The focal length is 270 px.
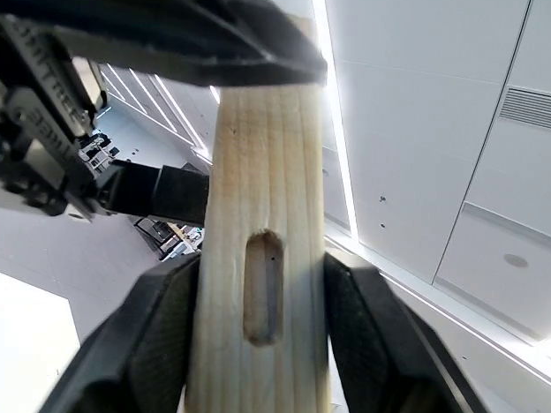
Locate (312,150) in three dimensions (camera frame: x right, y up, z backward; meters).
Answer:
(0.013, 0.020, -0.098)

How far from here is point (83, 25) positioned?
2.69 inches

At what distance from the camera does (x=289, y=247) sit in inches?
3.25

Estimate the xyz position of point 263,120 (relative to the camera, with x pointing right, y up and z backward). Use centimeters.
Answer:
(-0.5, 3.2, -10.2)

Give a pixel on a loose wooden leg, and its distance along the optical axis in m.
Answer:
(267, 259), 0.085 m

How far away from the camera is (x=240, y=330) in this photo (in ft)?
0.24

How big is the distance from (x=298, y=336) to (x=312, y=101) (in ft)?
0.28

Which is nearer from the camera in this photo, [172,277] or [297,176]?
[172,277]

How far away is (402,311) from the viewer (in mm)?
60

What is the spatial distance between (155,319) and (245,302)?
2.7 cm

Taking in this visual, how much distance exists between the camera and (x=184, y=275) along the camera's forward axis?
0.07 m

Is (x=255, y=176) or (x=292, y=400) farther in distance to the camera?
(x=255, y=176)

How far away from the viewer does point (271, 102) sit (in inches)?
4.14

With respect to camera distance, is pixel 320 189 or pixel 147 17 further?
pixel 320 189

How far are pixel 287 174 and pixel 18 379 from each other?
23.95 inches

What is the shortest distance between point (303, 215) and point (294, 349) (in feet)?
0.13

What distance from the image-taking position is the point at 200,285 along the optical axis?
77 millimetres

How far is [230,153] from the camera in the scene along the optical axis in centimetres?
9.6
